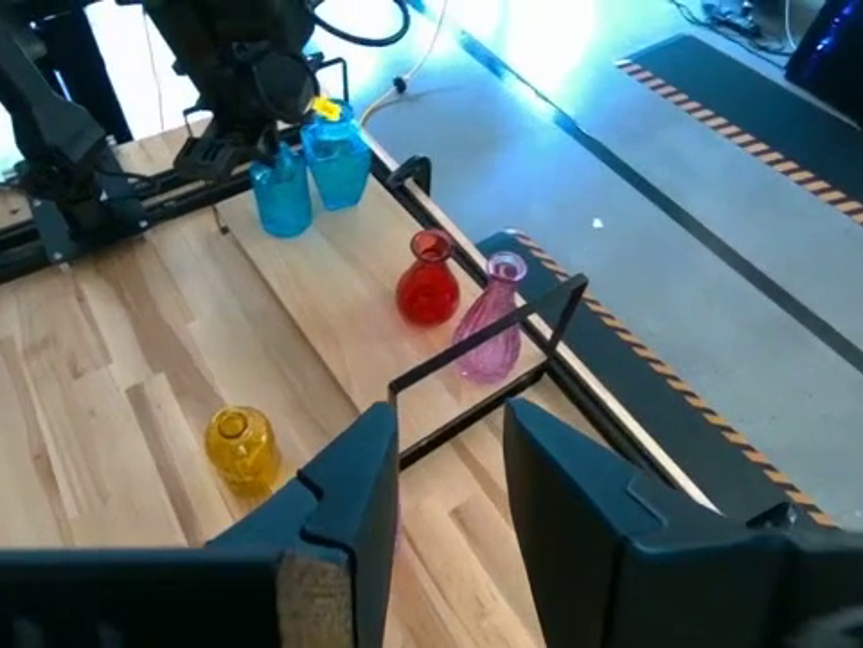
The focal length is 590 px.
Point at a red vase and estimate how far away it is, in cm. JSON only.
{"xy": [425, 290], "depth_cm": 59.6}
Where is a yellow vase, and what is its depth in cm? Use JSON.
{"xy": [240, 438], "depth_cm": 50.3}
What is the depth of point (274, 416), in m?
0.618
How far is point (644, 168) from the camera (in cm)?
215.8
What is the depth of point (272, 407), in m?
0.624
